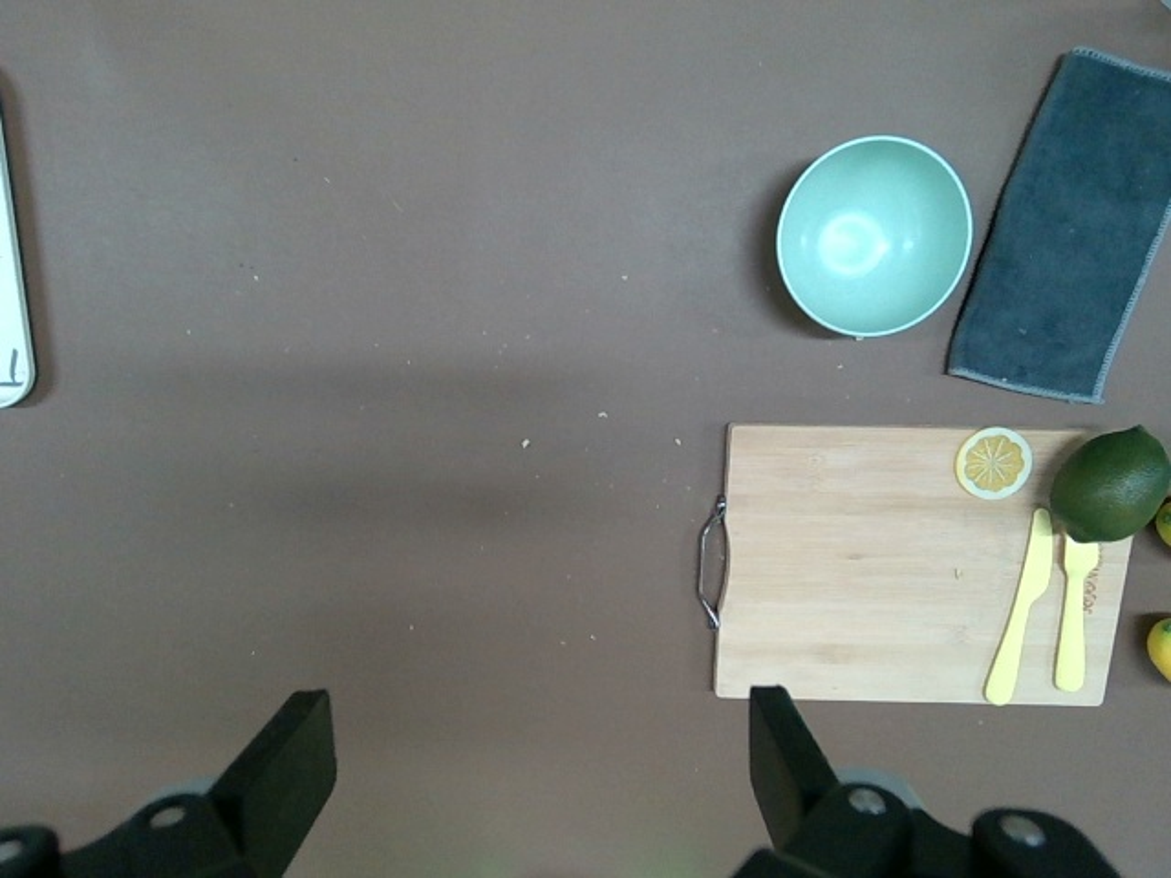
[request] For the part of the cutting board @ (x=871, y=577) to be kept by the crop, which half of the frame should be trimmed off, left or right?
[reply] left
[request] Relative to the cutting board @ (x=871, y=577), is steering to the right a move toward or away from it?
[reply] toward
